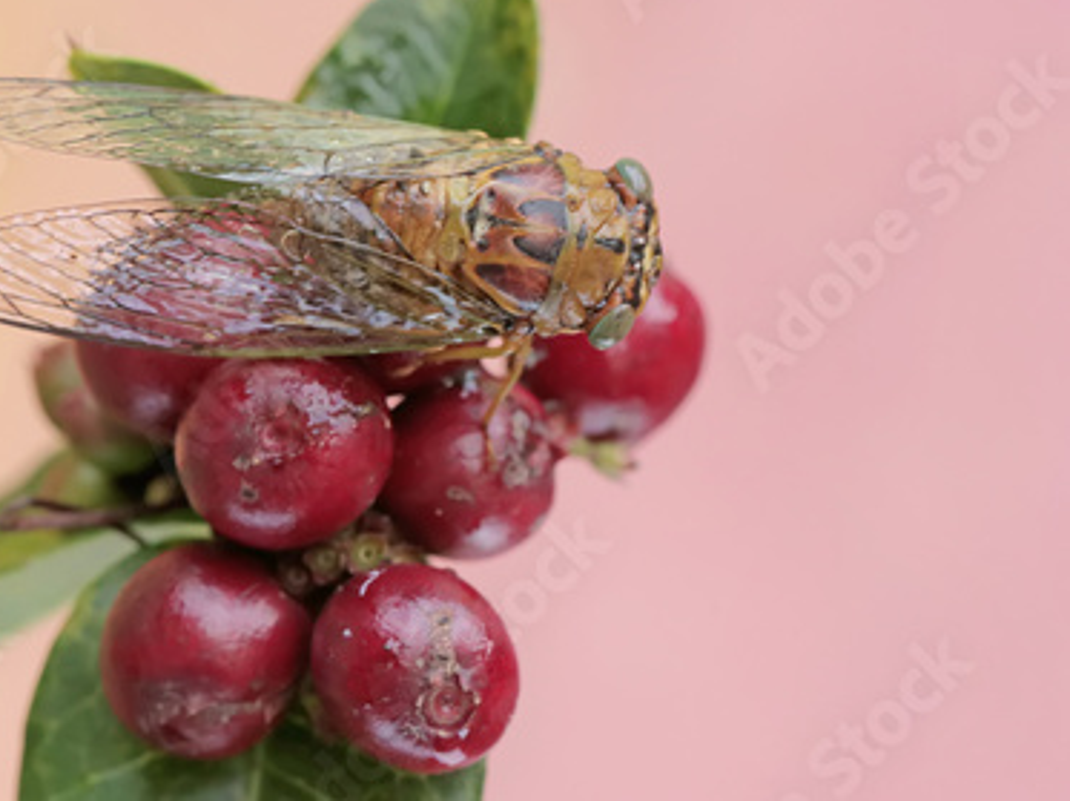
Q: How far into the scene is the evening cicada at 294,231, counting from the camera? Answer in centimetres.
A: About 15 cm.
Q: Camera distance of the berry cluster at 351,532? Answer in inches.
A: Its depth is about 6 in.
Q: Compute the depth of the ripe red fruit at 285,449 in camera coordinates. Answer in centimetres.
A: Approximately 14 cm.
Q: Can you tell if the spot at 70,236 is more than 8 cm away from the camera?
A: yes
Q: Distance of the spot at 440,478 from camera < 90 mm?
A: no
